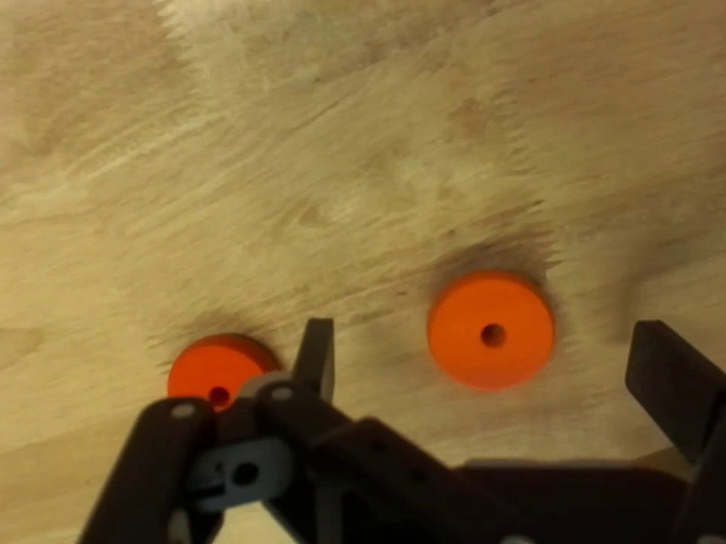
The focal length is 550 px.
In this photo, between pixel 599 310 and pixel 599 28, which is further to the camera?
pixel 599 310

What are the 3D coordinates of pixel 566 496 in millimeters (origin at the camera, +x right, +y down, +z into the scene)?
(33, 36, 88)

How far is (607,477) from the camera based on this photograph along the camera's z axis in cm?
9.2

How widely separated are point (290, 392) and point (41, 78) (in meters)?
0.128

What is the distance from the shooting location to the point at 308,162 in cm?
16.6

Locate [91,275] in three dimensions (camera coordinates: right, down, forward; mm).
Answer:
(-89, 1, 184)

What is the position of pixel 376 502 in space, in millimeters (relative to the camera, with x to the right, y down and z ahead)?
(2, 34, 82)

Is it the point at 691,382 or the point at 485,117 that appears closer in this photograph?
the point at 691,382

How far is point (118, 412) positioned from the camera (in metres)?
0.198

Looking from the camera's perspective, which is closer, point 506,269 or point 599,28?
point 599,28

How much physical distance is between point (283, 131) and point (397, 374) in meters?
0.084

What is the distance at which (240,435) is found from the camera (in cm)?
11.1

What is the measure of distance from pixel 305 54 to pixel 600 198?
93 millimetres

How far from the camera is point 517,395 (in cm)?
17.7

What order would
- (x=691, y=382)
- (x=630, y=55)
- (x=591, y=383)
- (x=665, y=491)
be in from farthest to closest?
1. (x=591, y=383)
2. (x=630, y=55)
3. (x=691, y=382)
4. (x=665, y=491)

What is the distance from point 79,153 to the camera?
174mm

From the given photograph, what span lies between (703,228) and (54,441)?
0.227 m

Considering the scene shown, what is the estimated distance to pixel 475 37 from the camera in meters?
0.151

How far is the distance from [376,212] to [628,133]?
0.074 m

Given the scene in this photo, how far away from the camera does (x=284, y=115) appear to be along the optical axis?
16.3 centimetres

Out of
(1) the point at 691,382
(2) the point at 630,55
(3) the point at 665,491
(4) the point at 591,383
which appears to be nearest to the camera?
(3) the point at 665,491

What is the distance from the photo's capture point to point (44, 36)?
16.5cm

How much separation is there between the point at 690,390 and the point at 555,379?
5.0 centimetres
